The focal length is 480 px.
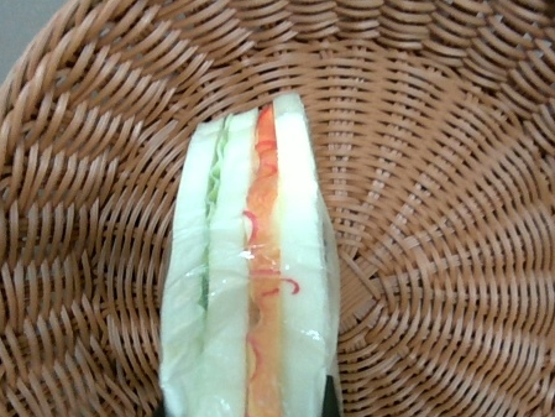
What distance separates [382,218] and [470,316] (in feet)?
0.194

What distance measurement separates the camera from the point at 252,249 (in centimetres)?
14.7

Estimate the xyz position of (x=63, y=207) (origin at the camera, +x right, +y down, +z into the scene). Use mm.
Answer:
(-88, 0, 201)

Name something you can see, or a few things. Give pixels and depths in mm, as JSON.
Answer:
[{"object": "wedge sandwich", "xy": [252, 302], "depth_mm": 139}]

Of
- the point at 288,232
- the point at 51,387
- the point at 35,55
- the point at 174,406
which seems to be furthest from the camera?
the point at 51,387

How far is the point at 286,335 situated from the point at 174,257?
1.71 inches

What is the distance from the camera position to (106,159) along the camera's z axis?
0.205m

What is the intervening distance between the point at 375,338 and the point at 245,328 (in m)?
0.096

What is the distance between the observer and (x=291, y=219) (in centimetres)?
15.1

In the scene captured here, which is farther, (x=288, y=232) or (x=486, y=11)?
(x=486, y=11)

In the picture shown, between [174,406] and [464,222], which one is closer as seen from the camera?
[174,406]

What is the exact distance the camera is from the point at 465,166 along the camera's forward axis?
20.8 cm

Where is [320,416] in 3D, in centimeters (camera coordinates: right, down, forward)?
(1.2, 5.7, 12.7)

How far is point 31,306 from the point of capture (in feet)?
0.640

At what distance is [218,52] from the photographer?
20.2cm

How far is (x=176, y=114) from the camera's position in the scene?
21.0cm

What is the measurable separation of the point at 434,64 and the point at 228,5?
0.088 m

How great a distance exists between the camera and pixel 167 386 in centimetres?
13.0
